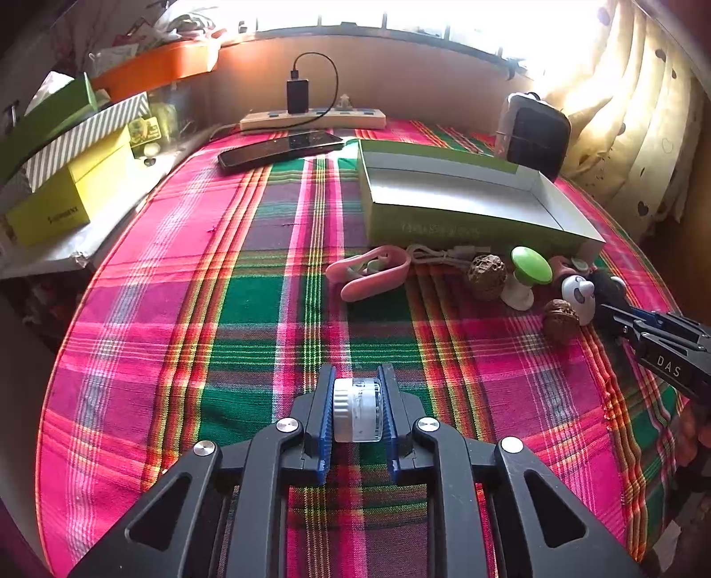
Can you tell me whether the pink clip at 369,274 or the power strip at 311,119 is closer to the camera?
pink clip
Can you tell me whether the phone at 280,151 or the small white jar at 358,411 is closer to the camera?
small white jar
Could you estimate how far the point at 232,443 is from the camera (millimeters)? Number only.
104
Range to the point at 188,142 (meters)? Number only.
0.388
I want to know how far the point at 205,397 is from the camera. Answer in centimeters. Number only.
11.5
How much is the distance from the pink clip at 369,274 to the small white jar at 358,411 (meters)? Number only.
0.084
